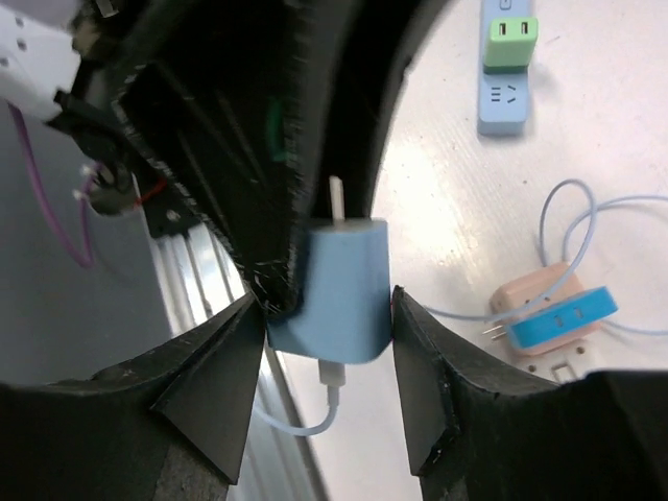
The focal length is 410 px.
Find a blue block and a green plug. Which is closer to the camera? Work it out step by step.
Blue block: at (548, 318), depth ≈ 25.2 cm
Green plug: at (511, 42), depth ≈ 35.2 cm
Compare the depths: 25.2 < 35.2
Closer: blue block
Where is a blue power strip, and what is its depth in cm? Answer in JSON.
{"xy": [504, 99], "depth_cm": 38.7}
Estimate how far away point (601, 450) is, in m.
0.033
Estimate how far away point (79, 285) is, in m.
0.465
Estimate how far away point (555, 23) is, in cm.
42.4
